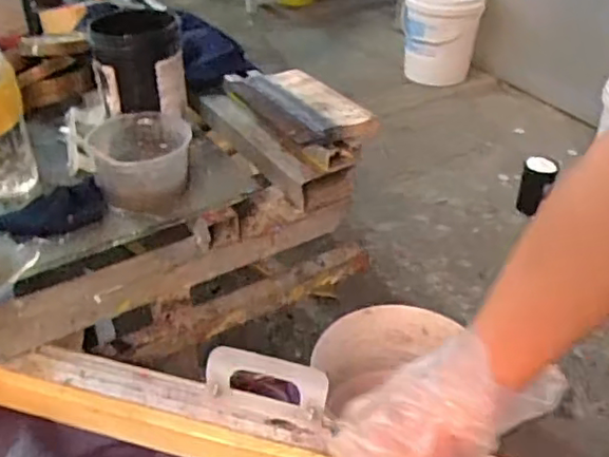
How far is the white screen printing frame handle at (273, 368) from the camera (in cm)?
63.0
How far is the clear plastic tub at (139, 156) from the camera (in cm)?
74.0
